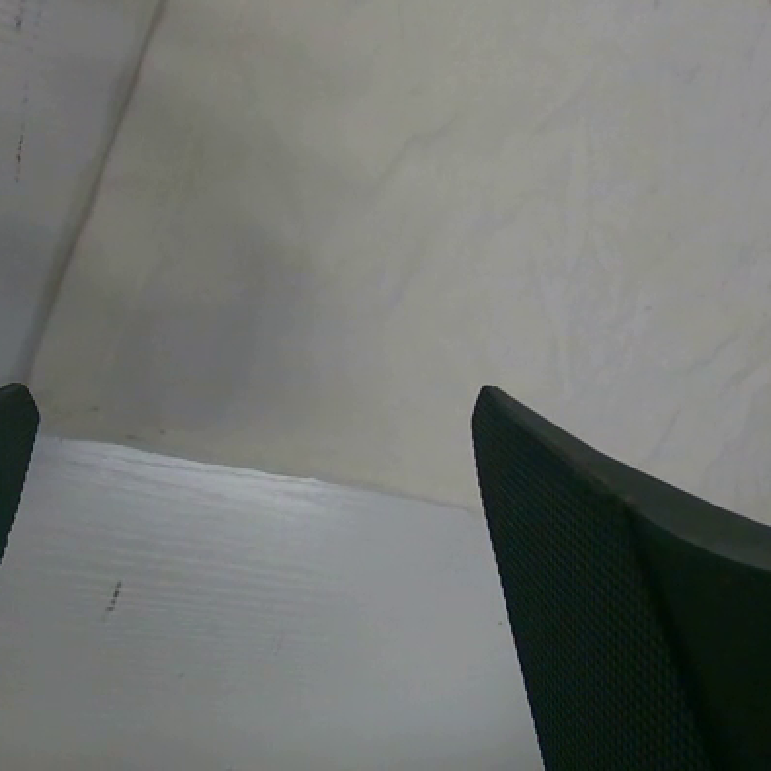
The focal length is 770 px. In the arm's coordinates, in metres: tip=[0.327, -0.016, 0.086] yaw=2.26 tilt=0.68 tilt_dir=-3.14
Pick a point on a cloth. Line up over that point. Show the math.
Cloth: pixel (475, 188)
Where the gripper would land: (134, 283)
Gap right in the picture ≈ 0.115 m
Gap up in the picture ≈ 0.017 m
Picture right, in the arm's axes = (cos(yaw), sin(yaw)) = (cos(2.26), sin(2.26)) = (-0.636, 0.772)
Picture up, in the arm's axes = (-sin(yaw), cos(yaw)) = (-0.772, -0.636)
Move = gap right × picture right + gap up × picture up = 0.115 × (-0.636, 0.772) + 0.017 × (-0.772, -0.636) = (-0.086, 0.078) m
Goal = tip + move = (0.327, -0.016) + (-0.086, 0.078) = (0.241, 0.062) m
Distance to move = √((-0.086)² + 0.078²) = 0.116 m
Lined up to begin with (within 0.02 m)? 0.116 ≥ 0.02, so no
